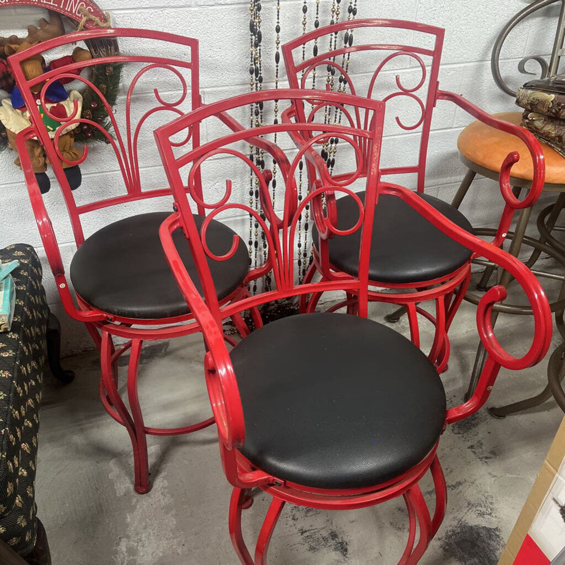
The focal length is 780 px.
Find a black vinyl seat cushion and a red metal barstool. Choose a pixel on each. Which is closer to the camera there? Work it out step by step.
Black vinyl seat cushion: at (335, 401), depth ≈ 140.7 cm
Red metal barstool: at (128, 242), depth ≈ 179.1 cm
Depths: 140.7 < 179.1
Closer: black vinyl seat cushion
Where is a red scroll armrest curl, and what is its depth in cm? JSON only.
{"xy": [488, 303], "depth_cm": 134.4}
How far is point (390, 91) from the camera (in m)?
2.165
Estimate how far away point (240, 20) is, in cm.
191.1
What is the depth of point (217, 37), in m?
1.918
